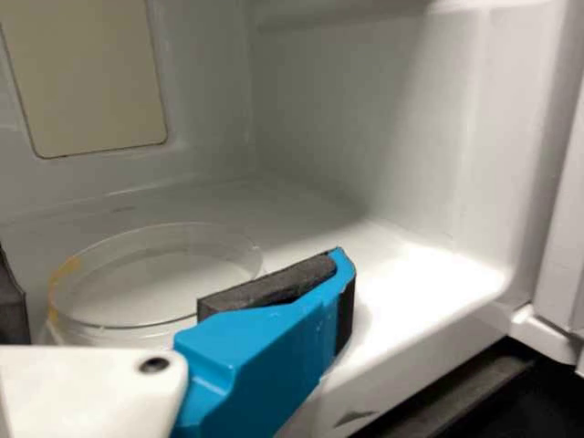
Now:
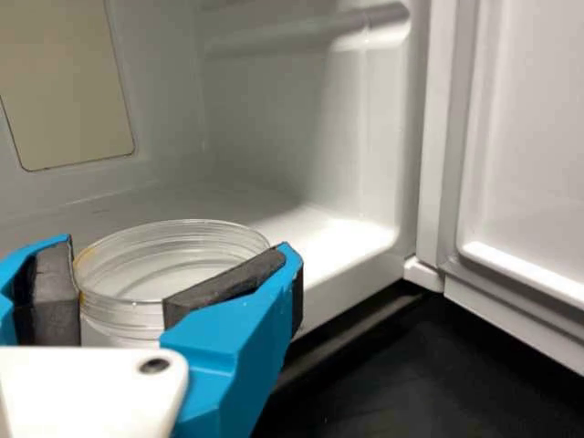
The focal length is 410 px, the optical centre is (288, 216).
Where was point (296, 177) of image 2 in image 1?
[359, 183]
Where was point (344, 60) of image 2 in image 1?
[451, 25]
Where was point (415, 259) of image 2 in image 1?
[530, 311]
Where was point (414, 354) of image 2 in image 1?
out of view
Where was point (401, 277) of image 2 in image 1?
[507, 335]
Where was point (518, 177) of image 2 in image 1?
out of view
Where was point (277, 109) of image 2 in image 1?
[342, 96]
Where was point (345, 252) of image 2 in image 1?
[434, 298]
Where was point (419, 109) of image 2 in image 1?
[571, 98]
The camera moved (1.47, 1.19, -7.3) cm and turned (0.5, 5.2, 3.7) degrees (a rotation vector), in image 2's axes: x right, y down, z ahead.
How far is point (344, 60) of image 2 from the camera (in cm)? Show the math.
Same point in image 1: (451, 25)
Lens distortion: small
With the camera's turn undone = (451, 25) rotated by (-0.5, -5.2, -3.7) degrees = (397, 26)
Shift in x = 397 - 344 = 53 px
Pixels from centre = 397 - 288 = 109 px
Depth = (focal length × move right - pixels from centre × move ahead) / shift = (410 × 1.47 - 109 × (-7.3)) / 53 = (602.7 - (-795.7)) / 53 = 1398.4 / 53 = 26.4 cm
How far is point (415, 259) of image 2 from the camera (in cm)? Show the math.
Same point in image 1: (530, 311)
Lens distortion: small
With the camera's turn undone = (530, 311) rotated by (-0.5, -5.2, -3.7) degrees = (488, 296)
Shift in x = 488 - 415 = 73 px
Pixels from centre = 488 - 288 = 200 px
Depth = (focal length × move right - pixels from centre × move ahead) / shift = (410 × 1.47 - 200 × (-7.3)) / 73 = (602.7 - (-1460)) / 73 = 2062.7 / 73 = 28.3 cm
